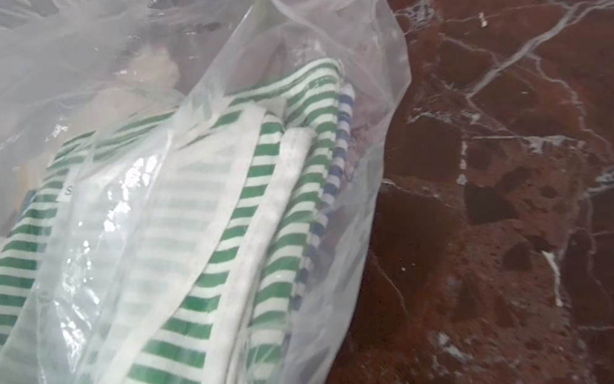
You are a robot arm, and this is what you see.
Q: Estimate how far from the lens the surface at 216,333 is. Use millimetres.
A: 123 millimetres
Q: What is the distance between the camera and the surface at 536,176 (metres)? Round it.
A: 0.24 metres
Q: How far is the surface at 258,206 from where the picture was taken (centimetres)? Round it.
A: 14 centimetres
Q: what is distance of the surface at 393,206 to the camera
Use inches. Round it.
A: 11 inches
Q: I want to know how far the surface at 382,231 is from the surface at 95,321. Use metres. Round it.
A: 0.18 metres
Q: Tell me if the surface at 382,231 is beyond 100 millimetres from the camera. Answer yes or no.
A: yes
